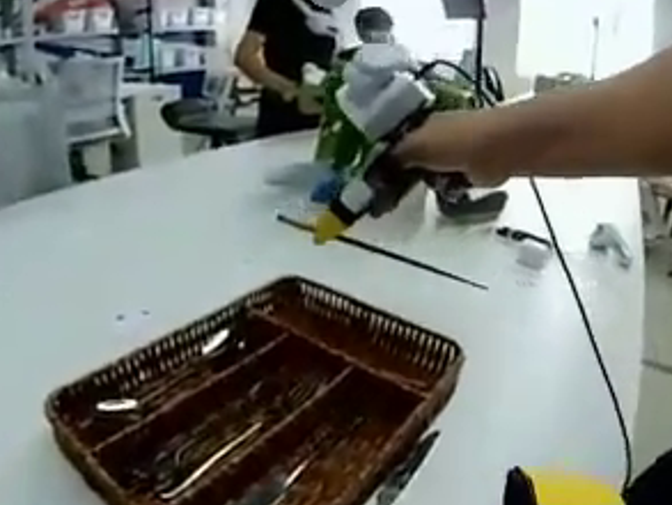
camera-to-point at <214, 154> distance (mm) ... 1357
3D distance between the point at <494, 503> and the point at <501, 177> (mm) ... 278
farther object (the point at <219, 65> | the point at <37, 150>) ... point at <219, 65>
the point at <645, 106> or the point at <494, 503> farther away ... point at <494, 503>
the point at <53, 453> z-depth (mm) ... 358
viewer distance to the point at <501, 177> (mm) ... 385
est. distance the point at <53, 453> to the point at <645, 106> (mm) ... 563
